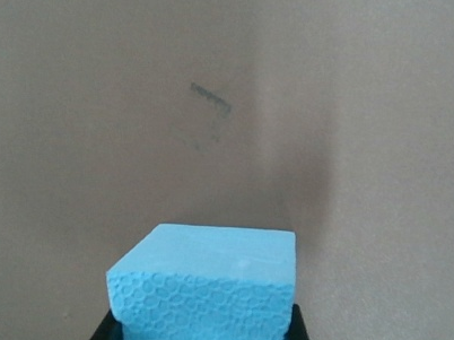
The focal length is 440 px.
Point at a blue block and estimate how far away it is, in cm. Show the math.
Pixel: (202, 295)
Endpoints: (124, 333), (285, 333)
Span in the image = 285 − 124 = 161 px
Actual span ≈ 4.9 cm
Distance from the camera = focal length × actual span / span in the image = 440 × 4.9 / 161 = 13.4 cm
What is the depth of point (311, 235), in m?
0.19
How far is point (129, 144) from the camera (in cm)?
19.0
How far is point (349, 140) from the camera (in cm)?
18.1
